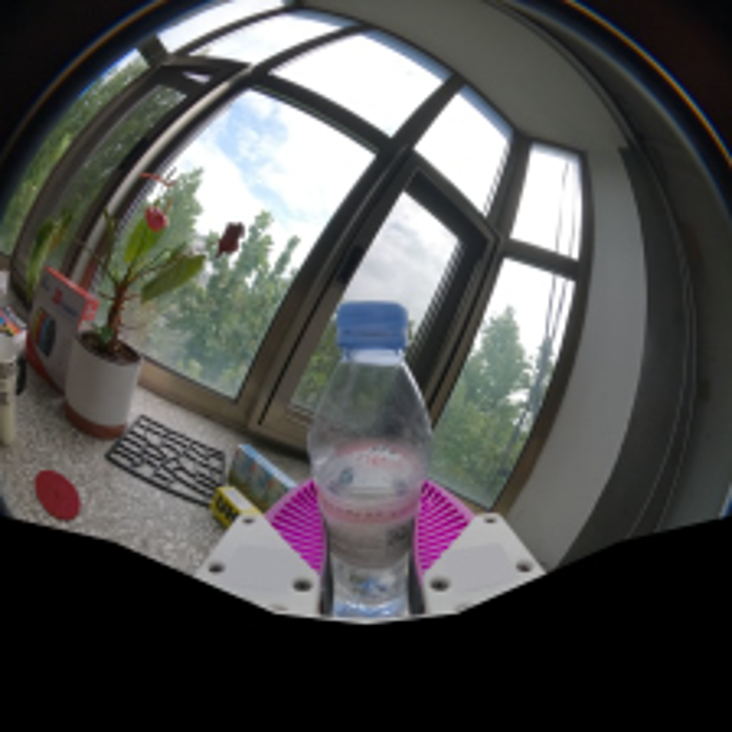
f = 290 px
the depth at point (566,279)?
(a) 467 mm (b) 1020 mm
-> (b)
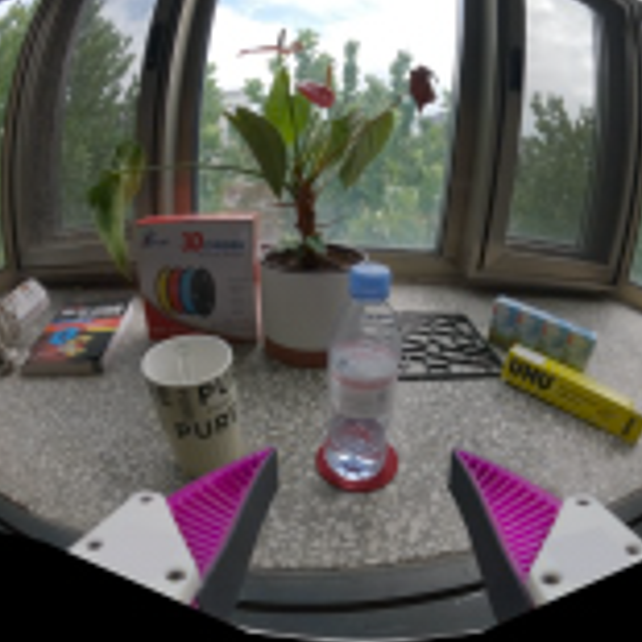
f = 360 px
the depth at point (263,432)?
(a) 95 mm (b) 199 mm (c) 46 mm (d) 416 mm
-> (d)
